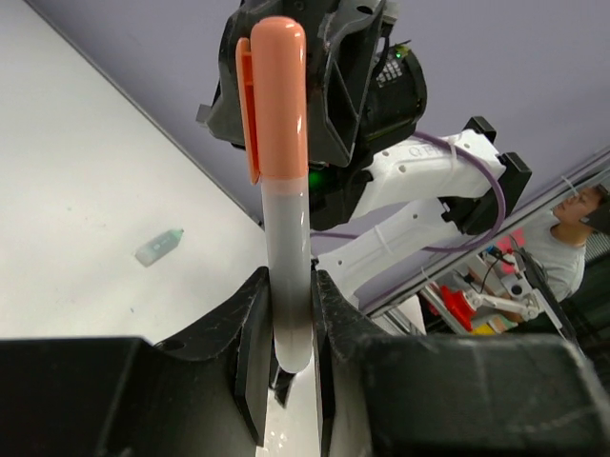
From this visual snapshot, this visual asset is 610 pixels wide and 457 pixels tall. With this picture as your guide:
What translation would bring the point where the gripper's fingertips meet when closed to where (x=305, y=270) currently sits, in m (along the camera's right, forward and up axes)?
(0.005, -0.029, 0.004)

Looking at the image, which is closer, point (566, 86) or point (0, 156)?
point (0, 156)

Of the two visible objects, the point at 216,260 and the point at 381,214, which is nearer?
the point at 216,260

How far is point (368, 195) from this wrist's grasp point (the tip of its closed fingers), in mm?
203

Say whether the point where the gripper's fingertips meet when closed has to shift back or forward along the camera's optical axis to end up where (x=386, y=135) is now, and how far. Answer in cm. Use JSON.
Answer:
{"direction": "forward", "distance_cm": 13.5}

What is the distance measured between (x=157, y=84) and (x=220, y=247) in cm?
36.8

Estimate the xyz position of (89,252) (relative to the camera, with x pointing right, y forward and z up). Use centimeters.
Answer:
(-26.4, 44.7, -2.3)

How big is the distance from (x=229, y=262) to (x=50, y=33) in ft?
1.657

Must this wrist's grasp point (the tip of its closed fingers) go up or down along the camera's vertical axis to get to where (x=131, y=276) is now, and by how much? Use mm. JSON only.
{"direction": "down", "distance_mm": 38}

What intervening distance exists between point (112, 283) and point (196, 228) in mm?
201

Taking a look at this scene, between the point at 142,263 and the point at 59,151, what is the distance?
0.191m

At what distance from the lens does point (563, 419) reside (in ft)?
0.101

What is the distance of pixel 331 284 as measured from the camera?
0.121 metres

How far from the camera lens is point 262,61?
9.1 cm

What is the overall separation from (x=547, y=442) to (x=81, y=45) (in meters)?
0.922

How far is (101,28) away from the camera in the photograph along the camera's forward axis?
70.8 cm

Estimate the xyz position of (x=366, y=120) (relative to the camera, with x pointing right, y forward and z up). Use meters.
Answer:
(0.041, 0.263, 0.080)

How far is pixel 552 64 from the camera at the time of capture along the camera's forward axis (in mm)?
636

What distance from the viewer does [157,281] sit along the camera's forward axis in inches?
19.77

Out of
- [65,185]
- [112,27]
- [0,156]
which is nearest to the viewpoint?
[0,156]

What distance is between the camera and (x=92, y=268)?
1.439ft

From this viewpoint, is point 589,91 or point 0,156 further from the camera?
point 589,91

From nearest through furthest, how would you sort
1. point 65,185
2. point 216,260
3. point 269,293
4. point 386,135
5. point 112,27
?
point 269,293, point 386,135, point 65,185, point 216,260, point 112,27

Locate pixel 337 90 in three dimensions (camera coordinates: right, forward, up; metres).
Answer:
(0.013, 0.160, 0.062)

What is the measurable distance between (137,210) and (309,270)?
498 mm

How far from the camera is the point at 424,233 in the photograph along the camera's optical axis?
0.472 metres

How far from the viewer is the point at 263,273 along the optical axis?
0.434 feet
